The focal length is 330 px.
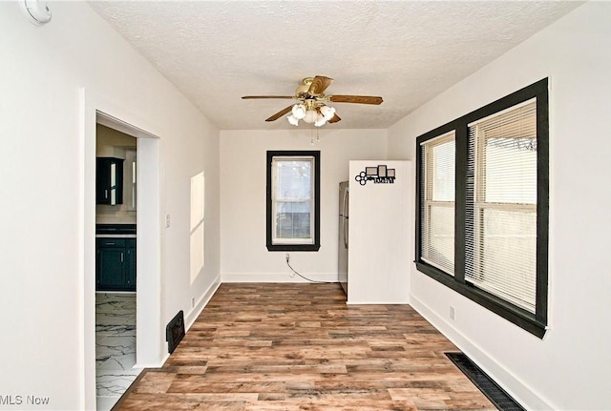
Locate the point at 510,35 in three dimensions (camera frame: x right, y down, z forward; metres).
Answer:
(1.39, -1.15, 2.26)

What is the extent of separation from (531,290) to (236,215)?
172 inches

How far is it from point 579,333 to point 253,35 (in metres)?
2.72

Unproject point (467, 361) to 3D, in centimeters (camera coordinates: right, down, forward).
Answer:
(145, 140, 298)

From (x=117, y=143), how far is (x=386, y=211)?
4207 millimetres

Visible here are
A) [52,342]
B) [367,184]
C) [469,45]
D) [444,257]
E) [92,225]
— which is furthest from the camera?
[367,184]

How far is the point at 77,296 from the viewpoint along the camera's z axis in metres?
1.81

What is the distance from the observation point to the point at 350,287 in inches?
182

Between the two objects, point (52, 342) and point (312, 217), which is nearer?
point (52, 342)

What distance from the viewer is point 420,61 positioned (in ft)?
8.84

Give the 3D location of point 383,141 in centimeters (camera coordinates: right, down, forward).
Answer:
(133, -109, 569)

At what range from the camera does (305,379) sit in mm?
2697

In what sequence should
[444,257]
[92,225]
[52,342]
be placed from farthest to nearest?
1. [444,257]
2. [92,225]
3. [52,342]

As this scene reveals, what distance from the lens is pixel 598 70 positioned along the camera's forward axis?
5.98 ft

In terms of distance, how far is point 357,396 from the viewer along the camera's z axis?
8.11ft

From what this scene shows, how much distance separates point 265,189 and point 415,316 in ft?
10.0

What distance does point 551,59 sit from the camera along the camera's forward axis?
84.3 inches

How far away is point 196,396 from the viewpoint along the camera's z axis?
2.48m

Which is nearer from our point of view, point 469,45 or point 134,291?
point 469,45

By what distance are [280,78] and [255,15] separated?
109cm

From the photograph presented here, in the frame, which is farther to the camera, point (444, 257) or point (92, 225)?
point (444, 257)

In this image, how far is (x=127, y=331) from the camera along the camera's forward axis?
12.1 feet

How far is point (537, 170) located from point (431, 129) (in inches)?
70.6
